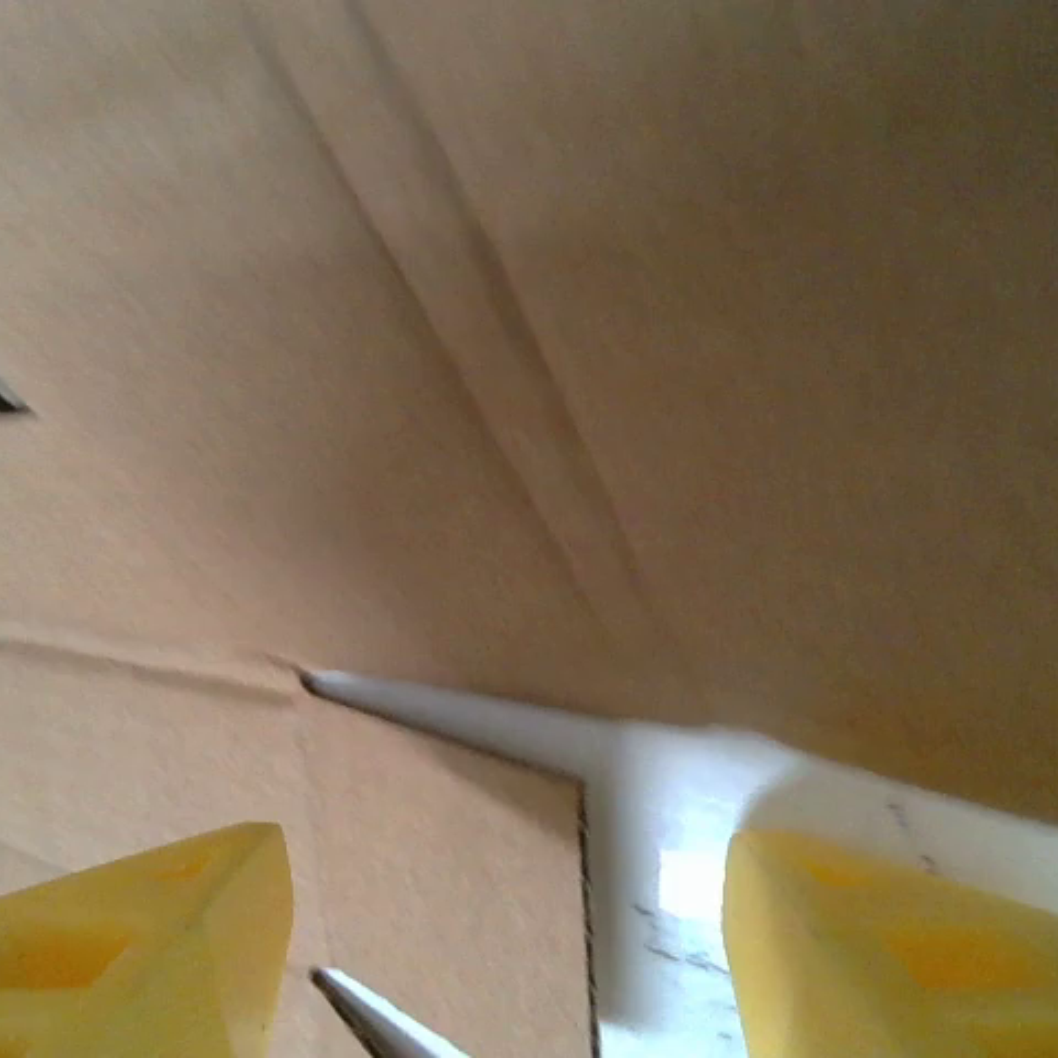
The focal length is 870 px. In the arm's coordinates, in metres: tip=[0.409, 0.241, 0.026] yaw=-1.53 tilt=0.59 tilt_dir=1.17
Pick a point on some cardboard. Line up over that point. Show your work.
Cardboard: at (459, 265)
Spot straight below the gripper: (562, 820)
Error right in the picture ≈ -0.012 m
Error up in the picture ≈ 0.065 m
Picture right, in the arm's axes = (cos(yaw), sin(yaw)) = (cos(-1.53), sin(-1.53)) = (0.041, -0.999)
Picture up, in the arm's axes = (-sin(yaw), cos(yaw)) = (0.999, 0.041)
Move = error right * picture right + error up * picture up = -0.012 * (0.041, -0.999) + 0.065 * (0.999, 0.041) = (0.064, 0.015) m
Target = tip + move = (0.409, 0.241) + (0.064, 0.015) = (0.473, 0.256) m
Distance to move = sqrt(0.064^2 + 0.015^2) = 0.066 m
Lined up before the move (within 0.02 m)? 0.066 >= 0.02, so no
